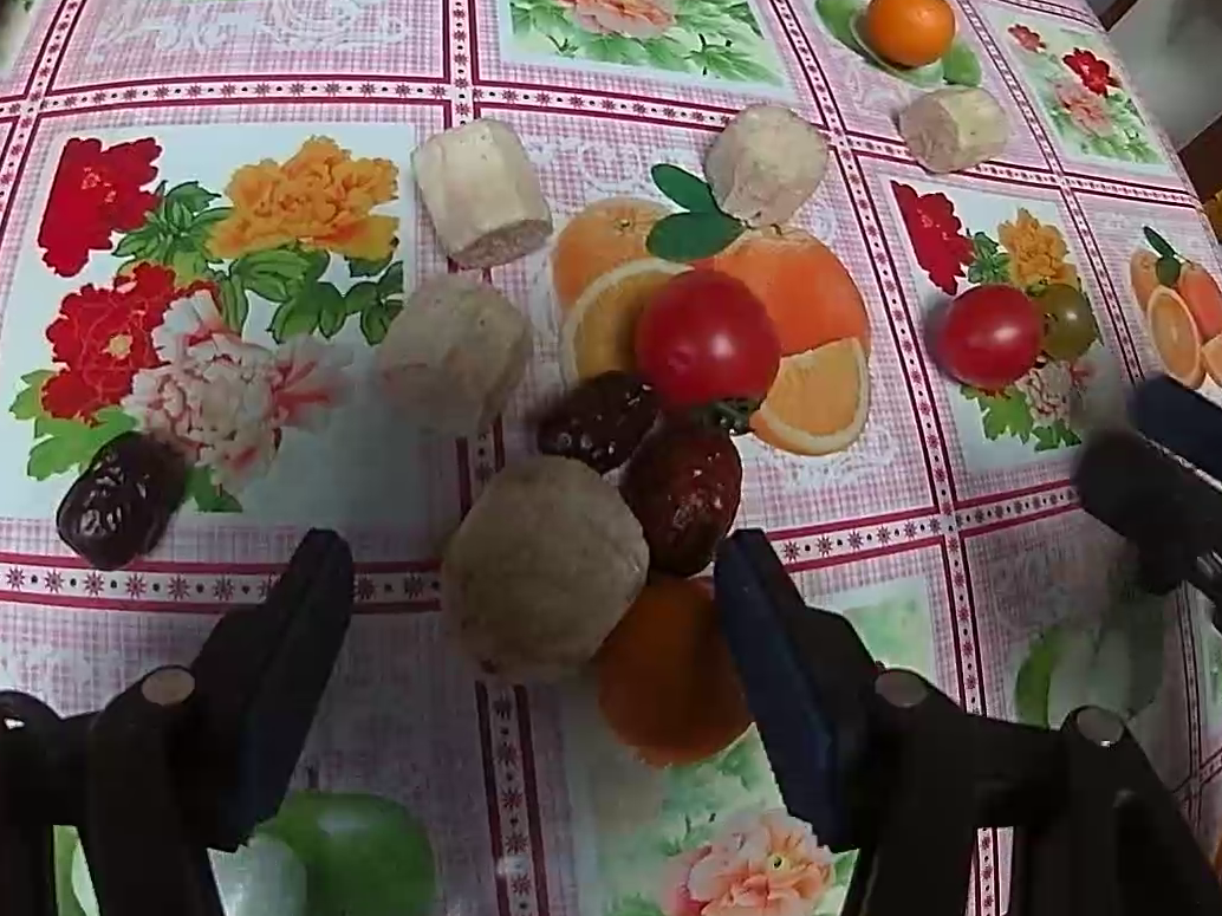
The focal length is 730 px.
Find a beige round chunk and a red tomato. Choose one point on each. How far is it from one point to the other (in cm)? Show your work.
Beige round chunk: at (546, 603), depth: about 11.2 cm
Red tomato: at (703, 339), depth: about 13.9 cm
Gap in the image plane: about 5.3 cm
Depth gap = 13.9 - 11.2 = 2.7 cm
Distance = sqrt(gap in the image plane^2 + depth gap^2) = sqrt(5.3^2 + 2.7^2) = 5.9 cm
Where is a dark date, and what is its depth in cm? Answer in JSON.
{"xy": [112, 495], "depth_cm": 11.3}
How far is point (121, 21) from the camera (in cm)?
17.2
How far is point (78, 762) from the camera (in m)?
0.064
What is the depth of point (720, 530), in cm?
13.8
